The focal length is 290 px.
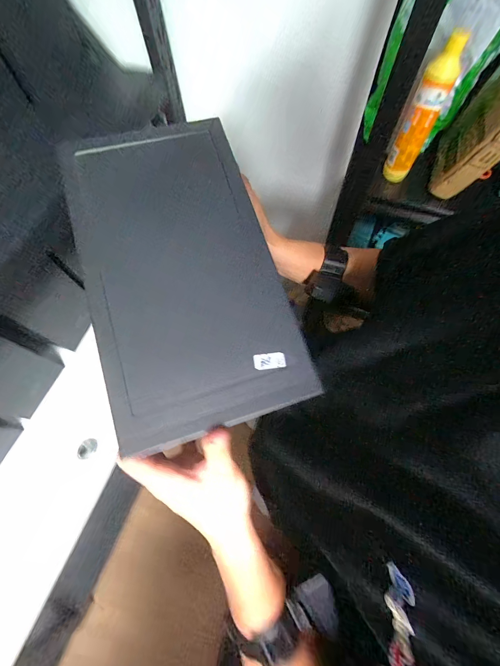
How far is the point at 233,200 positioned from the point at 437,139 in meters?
0.681

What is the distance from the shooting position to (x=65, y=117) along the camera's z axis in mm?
603

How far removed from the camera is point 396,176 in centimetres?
64.8

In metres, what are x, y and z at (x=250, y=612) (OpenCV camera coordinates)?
(0.000, 0.248, 0.259)

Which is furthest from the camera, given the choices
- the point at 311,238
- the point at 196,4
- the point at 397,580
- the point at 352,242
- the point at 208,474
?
the point at 311,238

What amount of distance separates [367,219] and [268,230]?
1.936 feet

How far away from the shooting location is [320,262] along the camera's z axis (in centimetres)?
42.6

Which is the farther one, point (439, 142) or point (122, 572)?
point (122, 572)

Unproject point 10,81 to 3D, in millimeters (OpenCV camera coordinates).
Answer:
(-443, -467, 540)

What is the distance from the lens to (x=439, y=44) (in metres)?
0.449

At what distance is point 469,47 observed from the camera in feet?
1.544

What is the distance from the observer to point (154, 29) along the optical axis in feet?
1.887

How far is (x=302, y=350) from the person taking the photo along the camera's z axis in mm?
260

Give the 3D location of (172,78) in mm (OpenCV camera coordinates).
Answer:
(-173, -568, 650)

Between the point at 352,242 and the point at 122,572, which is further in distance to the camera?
the point at 122,572

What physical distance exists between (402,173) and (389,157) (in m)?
0.049

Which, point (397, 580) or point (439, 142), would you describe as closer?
point (397, 580)

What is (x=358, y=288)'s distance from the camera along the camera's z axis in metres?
0.429

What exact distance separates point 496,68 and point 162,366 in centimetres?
82.2

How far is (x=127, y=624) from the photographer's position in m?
1.243

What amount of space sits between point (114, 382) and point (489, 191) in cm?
83.4

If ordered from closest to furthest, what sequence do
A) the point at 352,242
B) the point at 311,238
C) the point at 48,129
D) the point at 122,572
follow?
the point at 48,129 → the point at 352,242 → the point at 311,238 → the point at 122,572

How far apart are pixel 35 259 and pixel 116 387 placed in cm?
60.4
